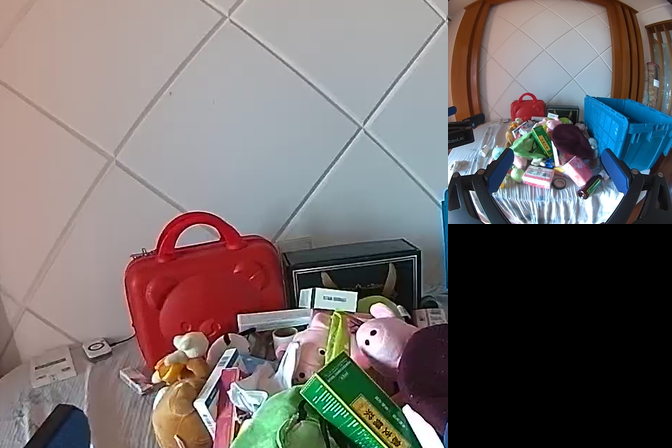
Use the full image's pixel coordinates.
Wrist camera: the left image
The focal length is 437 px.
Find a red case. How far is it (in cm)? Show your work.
Pixel: (203, 292)
Opposite edges: (127, 308), (275, 244)
Apparent size = sqrt((275 - 127)^2 + (308 - 244)^2) = 161 px
Physical size ≈ 30.0 cm
Distance from the camera = focal length * physical size / apparent size = 437 * 30.0 / 161 = 81.4 cm
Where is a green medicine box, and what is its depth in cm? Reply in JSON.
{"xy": [365, 419], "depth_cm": 44.6}
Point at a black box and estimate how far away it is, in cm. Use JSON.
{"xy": [354, 271], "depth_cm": 84.8}
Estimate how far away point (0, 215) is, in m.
0.889
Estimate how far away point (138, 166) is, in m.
0.931
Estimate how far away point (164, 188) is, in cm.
95.8
